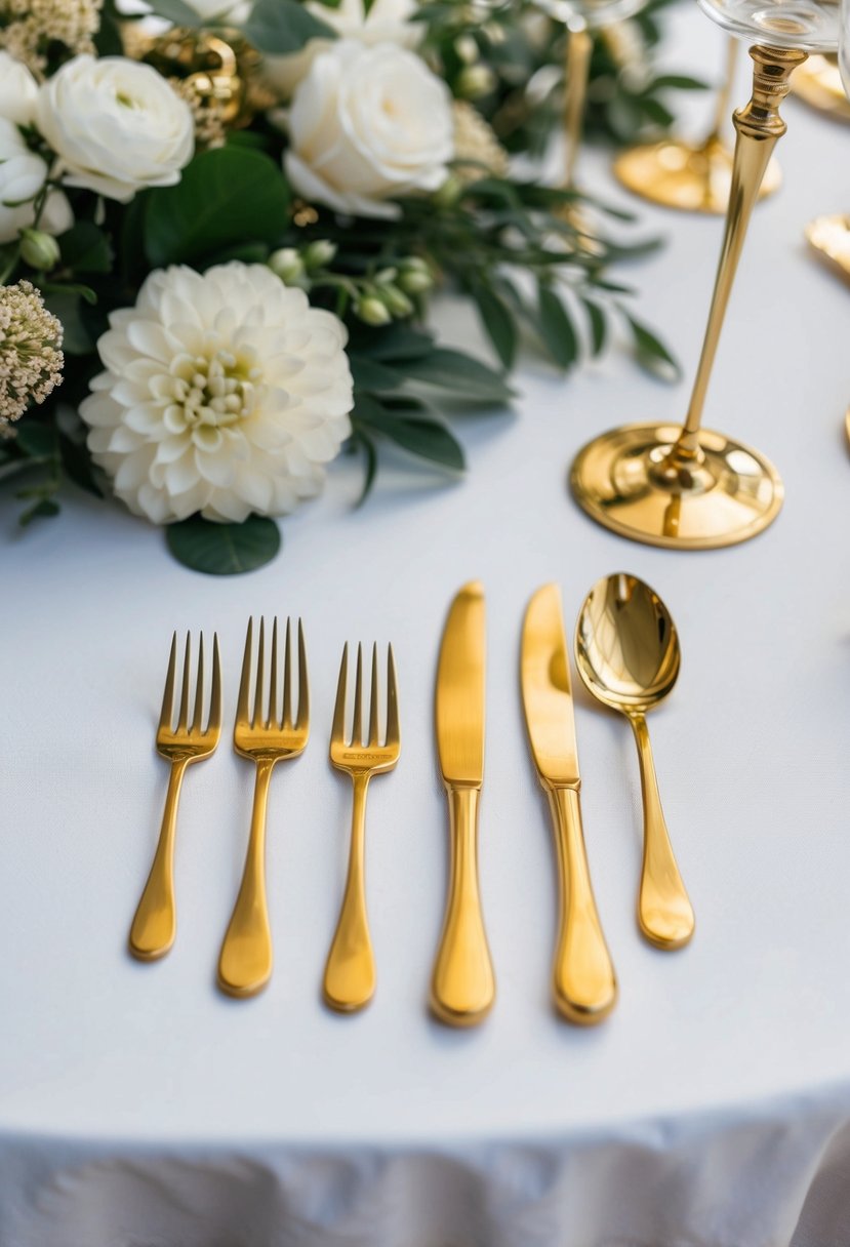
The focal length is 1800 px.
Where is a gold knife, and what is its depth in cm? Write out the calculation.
Location: (461, 791)
Edges: (461, 1022), (466, 585)
Size in the image = sqrt((466 - 461)**2 + (1022 - 585)**2) = 437 px
True size ~ 15.7 cm
Depth = focal length * true size / size in the image = 1800 * 15.7 / 437 = 64.7 cm
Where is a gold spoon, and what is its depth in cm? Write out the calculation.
Location: (632, 688)
Edges: (617, 572), (670, 947)
Size in the image = sqrt((670 - 617)**2 + (947 - 572)**2) = 379 px
True size ~ 14.7 cm
Depth = focal length * true size / size in the image = 1800 * 14.7 / 379 = 69.8 cm
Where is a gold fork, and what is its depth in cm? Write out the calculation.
Location: (264, 754)
Edges: (241, 993), (275, 622)
Size in the image = sqrt((275 - 241)**2 + (993 - 622)**2) = 373 px
True size ~ 12.7 cm
Depth = focal length * true size / size in the image = 1800 * 12.7 / 373 = 61.3 cm
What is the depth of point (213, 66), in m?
0.821
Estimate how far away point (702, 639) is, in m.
0.727
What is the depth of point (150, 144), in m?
0.717
